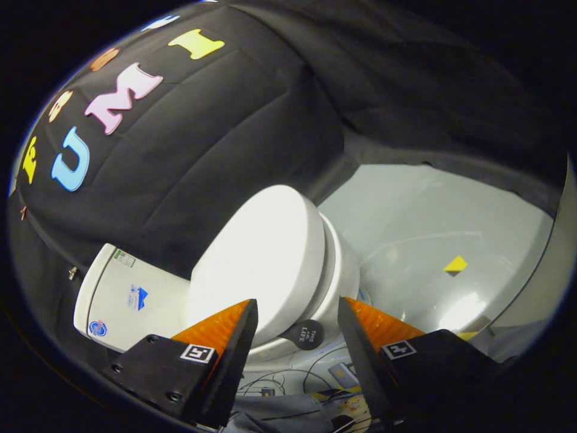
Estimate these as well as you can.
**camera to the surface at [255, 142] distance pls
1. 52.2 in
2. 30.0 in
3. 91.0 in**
2

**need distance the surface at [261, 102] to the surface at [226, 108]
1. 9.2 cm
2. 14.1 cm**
2

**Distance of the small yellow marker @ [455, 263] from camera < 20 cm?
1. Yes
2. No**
2

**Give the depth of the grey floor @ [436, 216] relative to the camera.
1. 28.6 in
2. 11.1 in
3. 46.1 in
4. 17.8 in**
4

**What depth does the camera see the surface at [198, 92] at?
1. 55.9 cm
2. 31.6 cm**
1

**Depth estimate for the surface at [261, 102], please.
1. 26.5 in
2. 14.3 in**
1

